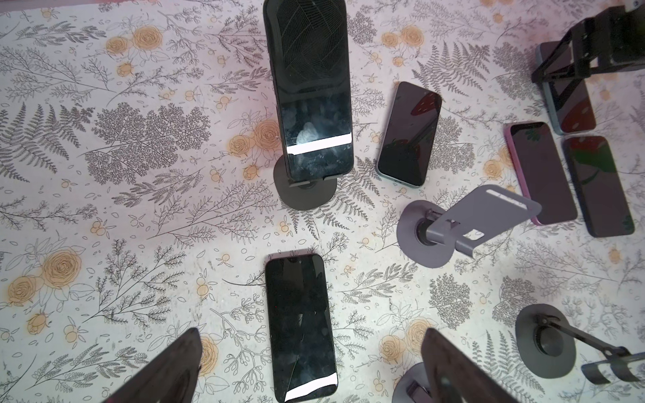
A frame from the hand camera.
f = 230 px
Give three numbers, x, y, z, in m: the position of the dark phone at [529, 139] relative to the camera, with axes x right, y down, z forward. -> (0.314, -0.096, 0.329)
